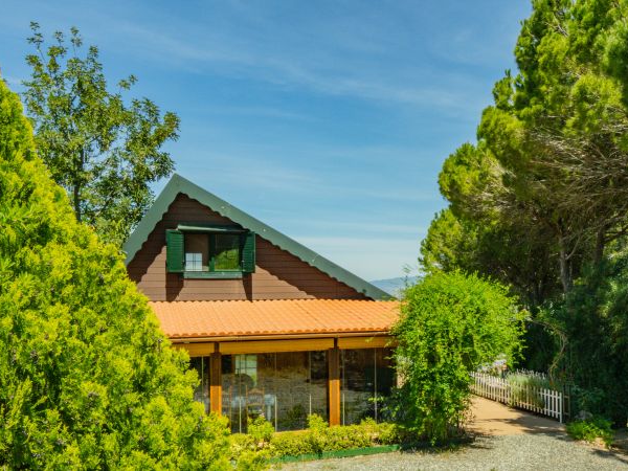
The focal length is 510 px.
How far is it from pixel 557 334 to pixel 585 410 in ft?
9.16

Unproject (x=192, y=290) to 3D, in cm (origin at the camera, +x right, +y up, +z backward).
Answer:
(-394, -178, -1641)

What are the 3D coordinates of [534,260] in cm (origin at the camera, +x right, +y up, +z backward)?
(1363, -152, -3118)

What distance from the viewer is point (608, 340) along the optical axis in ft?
54.0

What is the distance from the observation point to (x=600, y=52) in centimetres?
1566

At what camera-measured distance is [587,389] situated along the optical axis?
17.1m

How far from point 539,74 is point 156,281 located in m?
15.4

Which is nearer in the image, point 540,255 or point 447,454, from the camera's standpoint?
point 447,454

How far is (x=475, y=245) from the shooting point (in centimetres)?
3262

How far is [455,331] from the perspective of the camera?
13415mm

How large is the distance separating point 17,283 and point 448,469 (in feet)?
38.2

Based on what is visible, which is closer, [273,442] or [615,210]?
[273,442]

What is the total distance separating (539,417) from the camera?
18.1 metres

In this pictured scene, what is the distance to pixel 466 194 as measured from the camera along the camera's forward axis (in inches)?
975

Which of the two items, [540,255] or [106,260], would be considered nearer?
[106,260]

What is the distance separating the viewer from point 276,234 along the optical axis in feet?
55.5

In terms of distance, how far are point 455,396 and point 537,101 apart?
11.5 m

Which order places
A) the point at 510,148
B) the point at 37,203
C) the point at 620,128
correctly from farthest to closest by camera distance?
the point at 510,148 → the point at 620,128 → the point at 37,203

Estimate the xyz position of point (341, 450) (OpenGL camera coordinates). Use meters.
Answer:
(0.75, -5.82, -13.69)

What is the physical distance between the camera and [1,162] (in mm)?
3901

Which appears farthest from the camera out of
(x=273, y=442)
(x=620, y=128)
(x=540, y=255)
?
(x=540, y=255)

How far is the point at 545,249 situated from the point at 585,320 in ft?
46.0

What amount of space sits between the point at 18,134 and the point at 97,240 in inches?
40.9
